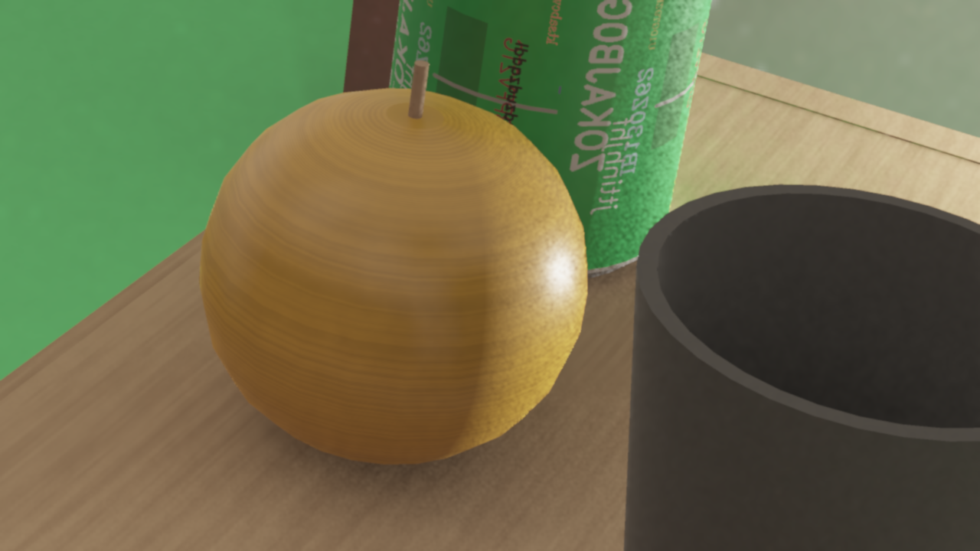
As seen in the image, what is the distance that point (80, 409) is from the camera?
40.4 centimetres

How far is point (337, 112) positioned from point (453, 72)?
0.068 m

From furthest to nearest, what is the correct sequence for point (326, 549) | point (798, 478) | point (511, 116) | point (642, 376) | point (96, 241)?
point (96, 241), point (511, 116), point (326, 549), point (642, 376), point (798, 478)

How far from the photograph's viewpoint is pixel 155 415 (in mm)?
405

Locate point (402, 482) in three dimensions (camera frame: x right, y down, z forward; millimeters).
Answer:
(-16, 38, 397)

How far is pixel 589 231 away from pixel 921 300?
0.415ft

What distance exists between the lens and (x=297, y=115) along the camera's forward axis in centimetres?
38.7

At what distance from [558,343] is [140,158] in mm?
2862

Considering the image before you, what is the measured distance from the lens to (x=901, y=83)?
128.14 inches

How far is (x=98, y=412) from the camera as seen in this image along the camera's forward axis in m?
0.404

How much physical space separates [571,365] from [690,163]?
0.104 m

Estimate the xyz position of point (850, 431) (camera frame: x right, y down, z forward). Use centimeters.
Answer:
(4.7, 2.0, 28.3)

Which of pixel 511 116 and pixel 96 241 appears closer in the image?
pixel 511 116

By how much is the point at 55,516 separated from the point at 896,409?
0.145 metres

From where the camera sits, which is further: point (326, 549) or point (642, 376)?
point (326, 549)

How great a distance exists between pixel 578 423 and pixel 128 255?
8.441ft

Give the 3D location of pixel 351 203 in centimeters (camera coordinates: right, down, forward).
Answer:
(-2.3, -1.2, 36.5)

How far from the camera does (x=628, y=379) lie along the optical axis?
0.438 meters

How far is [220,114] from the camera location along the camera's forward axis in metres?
3.347

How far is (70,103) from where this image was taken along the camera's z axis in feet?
10.860

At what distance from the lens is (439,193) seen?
0.367 meters

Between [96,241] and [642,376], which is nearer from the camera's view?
[642,376]

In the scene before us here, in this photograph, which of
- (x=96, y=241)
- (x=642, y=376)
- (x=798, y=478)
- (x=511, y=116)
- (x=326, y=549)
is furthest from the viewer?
(x=96, y=241)
